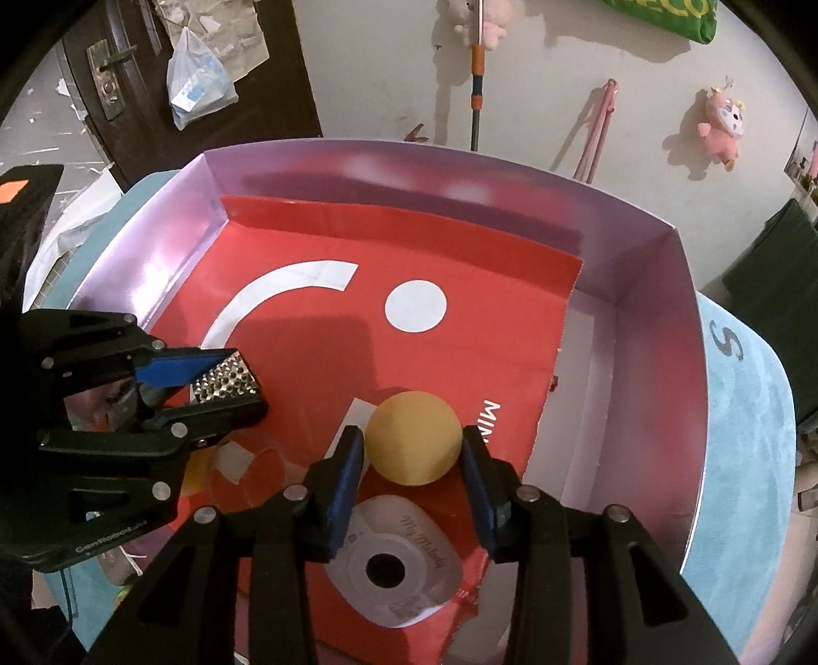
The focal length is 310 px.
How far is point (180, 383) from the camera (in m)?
0.126
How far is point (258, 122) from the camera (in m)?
0.760
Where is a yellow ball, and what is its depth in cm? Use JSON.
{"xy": [413, 439], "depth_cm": 11.3}
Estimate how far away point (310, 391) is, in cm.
14.7
